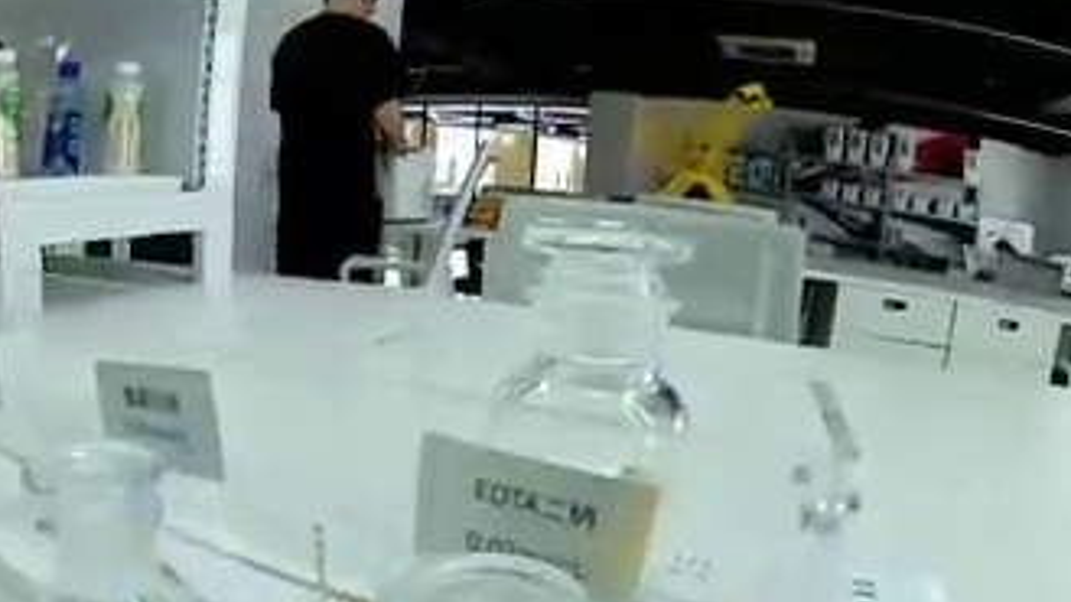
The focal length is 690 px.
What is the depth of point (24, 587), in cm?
15.6
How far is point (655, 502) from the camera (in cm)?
12.7
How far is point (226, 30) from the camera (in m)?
0.897
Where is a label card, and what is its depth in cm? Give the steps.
Pixel: (486, 502)
Edges: (417, 497), (646, 547)
Size in the image = sqrt((646 - 417)^2 + (547 - 497)^2) = 234 px
Physical size: about 4.8 cm
Distance = focal length * physical size / size in the image = 690 * 4.8 / 234 = 14.2 cm
